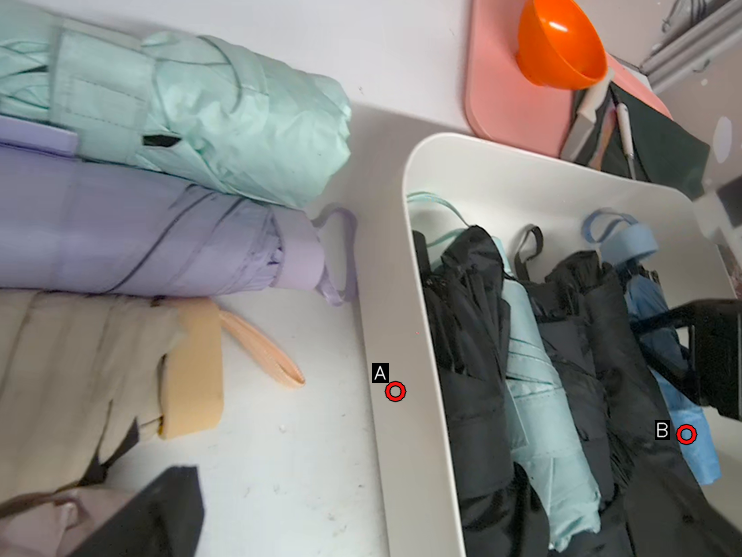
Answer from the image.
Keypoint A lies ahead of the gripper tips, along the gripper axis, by 0.10 m.
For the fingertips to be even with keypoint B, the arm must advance 0.16 m.
